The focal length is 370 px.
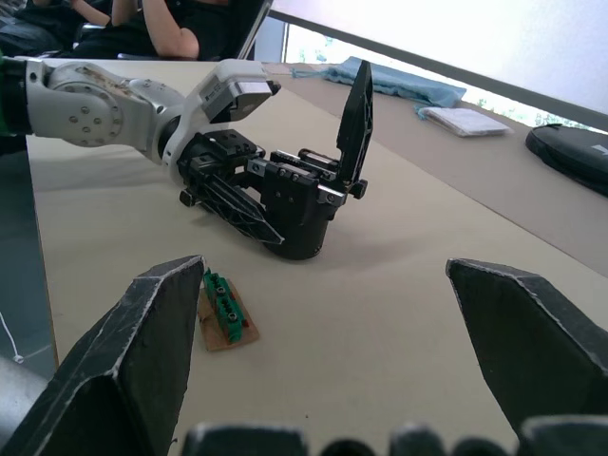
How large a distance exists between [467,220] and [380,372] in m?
0.220

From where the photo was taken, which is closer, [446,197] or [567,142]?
[446,197]

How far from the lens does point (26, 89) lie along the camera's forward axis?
26.6cm

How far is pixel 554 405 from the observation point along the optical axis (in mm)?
67

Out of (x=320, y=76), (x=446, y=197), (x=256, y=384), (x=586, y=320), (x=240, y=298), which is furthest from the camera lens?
(x=320, y=76)

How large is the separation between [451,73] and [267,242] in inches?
35.84

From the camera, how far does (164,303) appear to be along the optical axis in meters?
0.075

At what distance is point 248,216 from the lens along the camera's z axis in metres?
0.267

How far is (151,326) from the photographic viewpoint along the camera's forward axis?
0.068 meters

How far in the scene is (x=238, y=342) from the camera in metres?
0.207

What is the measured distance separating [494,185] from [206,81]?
357mm

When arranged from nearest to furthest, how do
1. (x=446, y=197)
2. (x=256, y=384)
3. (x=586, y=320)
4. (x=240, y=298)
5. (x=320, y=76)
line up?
1. (x=586, y=320)
2. (x=256, y=384)
3. (x=240, y=298)
4. (x=446, y=197)
5. (x=320, y=76)

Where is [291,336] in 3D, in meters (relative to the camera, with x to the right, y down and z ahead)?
(-0.008, 0.062, 0.216)

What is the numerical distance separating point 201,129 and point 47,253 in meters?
0.135

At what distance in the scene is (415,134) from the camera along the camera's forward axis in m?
0.567

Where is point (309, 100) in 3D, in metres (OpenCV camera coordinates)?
(0.006, -0.218, 0.630)

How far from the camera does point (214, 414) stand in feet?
0.563

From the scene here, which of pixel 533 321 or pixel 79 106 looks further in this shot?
pixel 79 106

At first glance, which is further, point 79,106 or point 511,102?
point 511,102

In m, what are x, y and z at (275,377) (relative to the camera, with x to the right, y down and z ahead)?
(-0.015, 0.076, 0.193)

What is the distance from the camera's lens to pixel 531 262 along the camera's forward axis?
32.1 centimetres

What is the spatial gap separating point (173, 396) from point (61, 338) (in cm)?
15.5

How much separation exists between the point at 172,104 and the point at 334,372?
240mm
